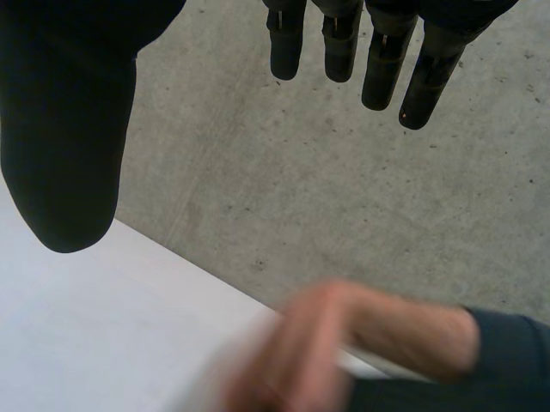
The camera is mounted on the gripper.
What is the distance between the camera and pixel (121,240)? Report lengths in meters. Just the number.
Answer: 0.699
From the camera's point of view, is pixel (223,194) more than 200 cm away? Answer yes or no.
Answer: no
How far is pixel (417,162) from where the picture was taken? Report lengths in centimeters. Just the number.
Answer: 64.2
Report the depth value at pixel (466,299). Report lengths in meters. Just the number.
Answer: 0.652
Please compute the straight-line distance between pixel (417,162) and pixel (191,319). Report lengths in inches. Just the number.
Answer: 19.7
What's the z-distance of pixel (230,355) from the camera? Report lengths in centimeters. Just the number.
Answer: 53.1
